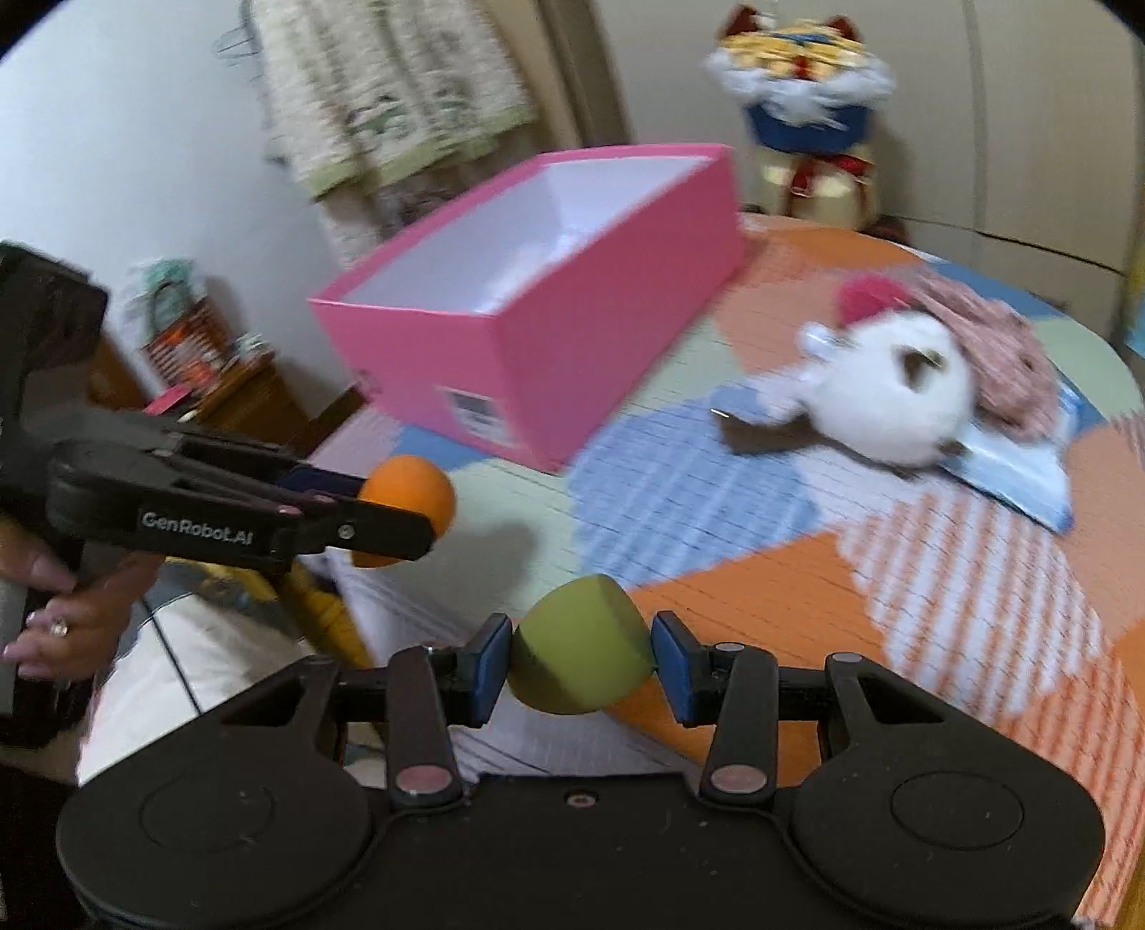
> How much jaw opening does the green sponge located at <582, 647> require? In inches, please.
1.5 in.
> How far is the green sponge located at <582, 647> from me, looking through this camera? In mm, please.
127 mm.
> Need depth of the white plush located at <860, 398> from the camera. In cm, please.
22.2 cm.
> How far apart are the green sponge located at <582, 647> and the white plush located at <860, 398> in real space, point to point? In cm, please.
18.2 cm.
